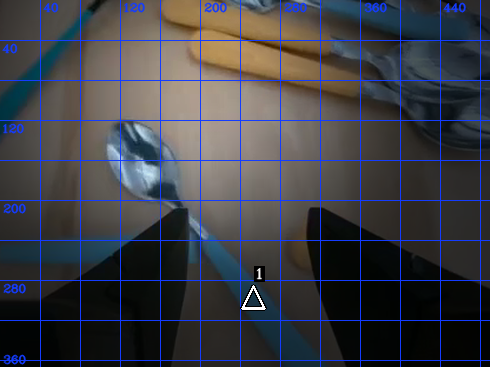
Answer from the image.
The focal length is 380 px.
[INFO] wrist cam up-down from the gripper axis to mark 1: down 2.6 in
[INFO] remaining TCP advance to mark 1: 1.7 in
